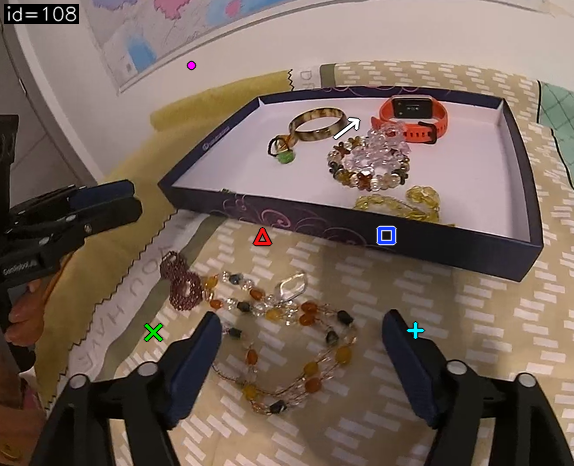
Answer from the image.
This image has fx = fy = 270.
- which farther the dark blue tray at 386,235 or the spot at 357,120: the spot at 357,120
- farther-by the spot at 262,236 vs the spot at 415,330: 3.0in
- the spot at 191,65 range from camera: 17.0in
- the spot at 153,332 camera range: 6.2in
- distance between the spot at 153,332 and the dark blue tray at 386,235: 6.4in
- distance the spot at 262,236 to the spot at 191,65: 17.8in
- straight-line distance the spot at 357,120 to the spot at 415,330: 8.3in
